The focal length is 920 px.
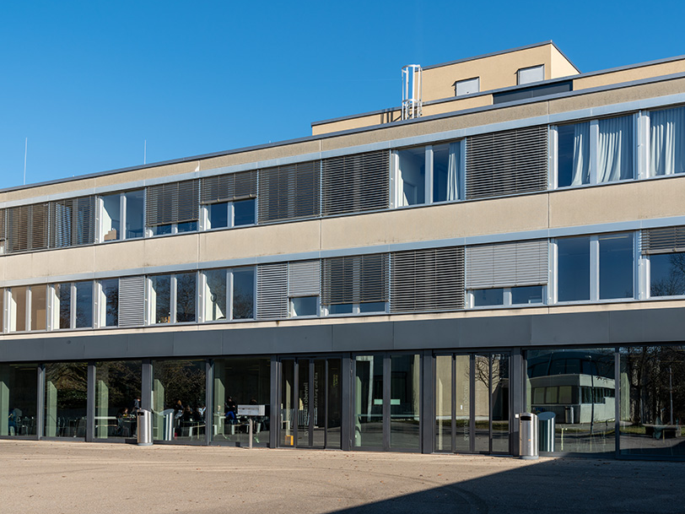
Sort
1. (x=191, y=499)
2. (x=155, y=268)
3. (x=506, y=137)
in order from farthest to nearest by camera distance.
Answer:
(x=155, y=268) → (x=506, y=137) → (x=191, y=499)

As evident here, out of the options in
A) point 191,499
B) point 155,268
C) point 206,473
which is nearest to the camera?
point 191,499

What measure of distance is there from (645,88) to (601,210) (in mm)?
3152

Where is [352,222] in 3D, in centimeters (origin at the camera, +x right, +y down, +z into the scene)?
(28, -100, 2656)

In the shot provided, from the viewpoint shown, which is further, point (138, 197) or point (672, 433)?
point (138, 197)

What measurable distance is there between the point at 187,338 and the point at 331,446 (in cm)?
617

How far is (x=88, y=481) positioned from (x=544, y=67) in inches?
869

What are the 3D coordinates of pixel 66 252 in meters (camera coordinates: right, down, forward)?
(-9.84, -0.15, 32.97)

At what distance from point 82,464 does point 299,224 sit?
30.6 ft

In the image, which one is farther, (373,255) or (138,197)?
(138,197)

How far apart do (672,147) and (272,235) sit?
12.0m

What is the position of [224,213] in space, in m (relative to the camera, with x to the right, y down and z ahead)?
(-3.77, -1.41, 29.49)

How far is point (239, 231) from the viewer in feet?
94.7

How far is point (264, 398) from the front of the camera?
92.0 feet

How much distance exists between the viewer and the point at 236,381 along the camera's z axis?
28.6 meters

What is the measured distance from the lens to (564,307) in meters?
22.8

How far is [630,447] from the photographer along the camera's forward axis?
72.1 feet

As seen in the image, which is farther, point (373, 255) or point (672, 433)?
point (373, 255)

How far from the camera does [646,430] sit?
21780 mm

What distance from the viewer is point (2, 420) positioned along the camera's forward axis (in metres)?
34.2

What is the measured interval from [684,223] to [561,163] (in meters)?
3.59

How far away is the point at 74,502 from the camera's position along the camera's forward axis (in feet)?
49.2

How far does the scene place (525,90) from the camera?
27074mm
